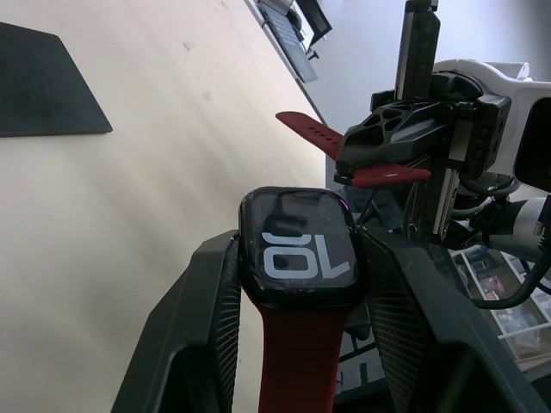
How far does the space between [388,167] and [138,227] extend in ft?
0.378

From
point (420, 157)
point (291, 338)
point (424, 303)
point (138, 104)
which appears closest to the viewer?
point (424, 303)

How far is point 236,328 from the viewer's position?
0.081 m

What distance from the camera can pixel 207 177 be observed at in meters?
0.225

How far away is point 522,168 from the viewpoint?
15.1 cm

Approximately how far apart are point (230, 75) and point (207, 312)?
1.083 ft

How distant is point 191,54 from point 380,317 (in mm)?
288

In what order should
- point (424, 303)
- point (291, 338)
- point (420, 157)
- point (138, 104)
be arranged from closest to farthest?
point (424, 303), point (291, 338), point (420, 157), point (138, 104)

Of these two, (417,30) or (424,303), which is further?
(417,30)

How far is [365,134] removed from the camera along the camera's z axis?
0.122 metres

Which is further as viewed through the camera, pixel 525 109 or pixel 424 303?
pixel 525 109

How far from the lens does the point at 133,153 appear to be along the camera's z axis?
0.180 meters

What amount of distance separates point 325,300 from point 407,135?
7.0 centimetres

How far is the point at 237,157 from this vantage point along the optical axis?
274mm

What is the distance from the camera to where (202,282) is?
6.9 cm

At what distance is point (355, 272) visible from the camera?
8.6 centimetres

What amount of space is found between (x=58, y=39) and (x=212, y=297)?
185 mm

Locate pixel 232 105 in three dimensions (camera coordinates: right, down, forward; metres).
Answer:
(-0.037, -0.094, 0.319)

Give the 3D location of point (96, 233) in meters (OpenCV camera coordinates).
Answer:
(-0.075, 0.012, 0.143)

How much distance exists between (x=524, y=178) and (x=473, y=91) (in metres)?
0.046

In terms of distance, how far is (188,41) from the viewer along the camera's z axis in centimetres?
30.7

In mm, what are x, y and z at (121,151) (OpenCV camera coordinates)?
(-78, -28, 175)

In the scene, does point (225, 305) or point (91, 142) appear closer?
point (225, 305)
